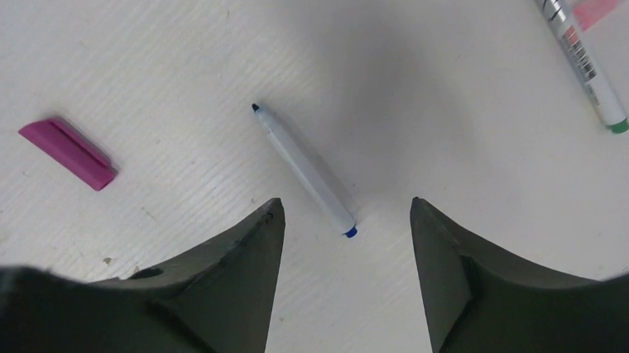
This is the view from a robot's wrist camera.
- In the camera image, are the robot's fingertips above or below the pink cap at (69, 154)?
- Below
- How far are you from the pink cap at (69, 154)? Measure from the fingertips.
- 13.5cm
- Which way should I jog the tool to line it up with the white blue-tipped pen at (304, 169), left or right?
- Left
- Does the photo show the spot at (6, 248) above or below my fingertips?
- Below
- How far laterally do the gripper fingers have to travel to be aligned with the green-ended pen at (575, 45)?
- Right: 11.5cm
